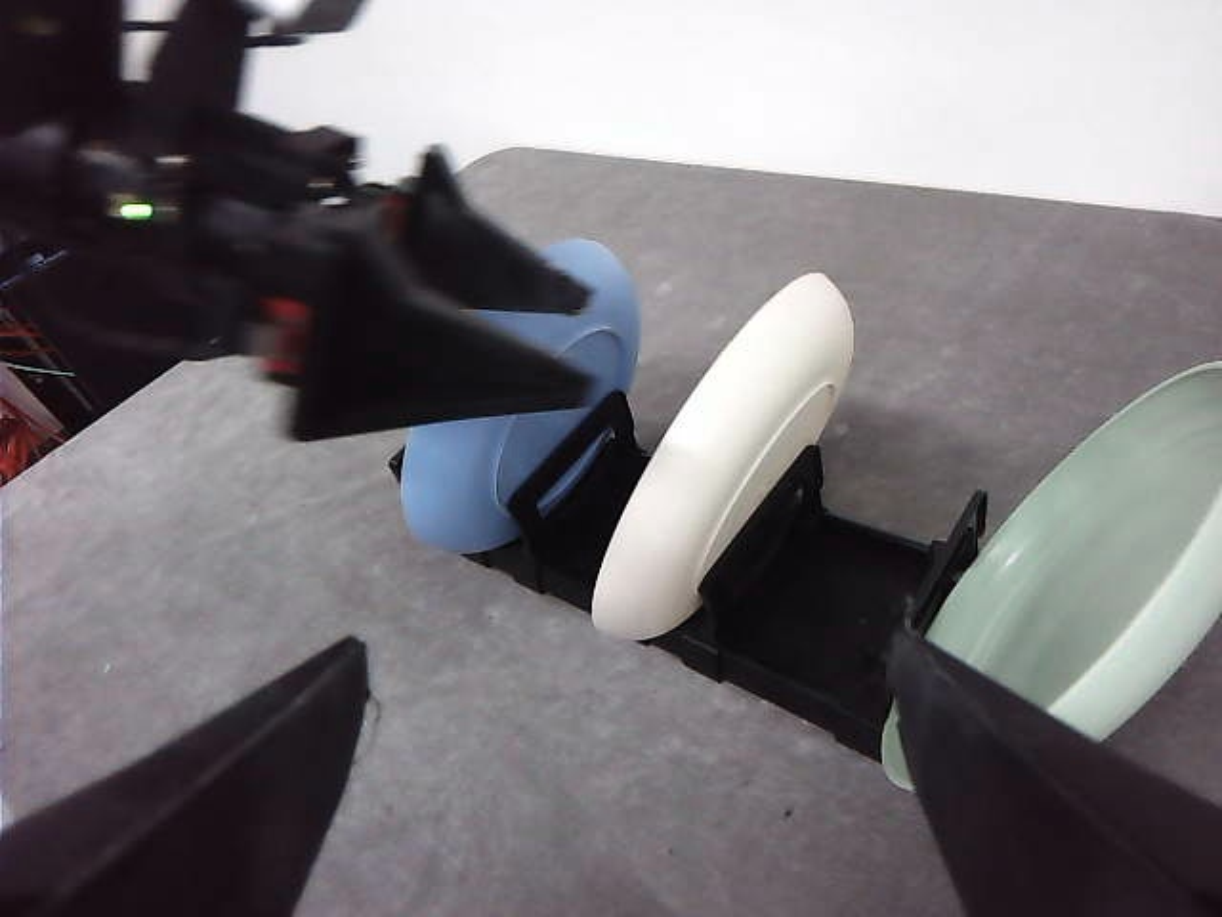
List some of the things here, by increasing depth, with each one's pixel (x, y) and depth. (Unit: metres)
white plate: [770, 394], 0.343 m
white plate: [1106, 577], 0.359 m
blue plate: [459, 480], 0.443 m

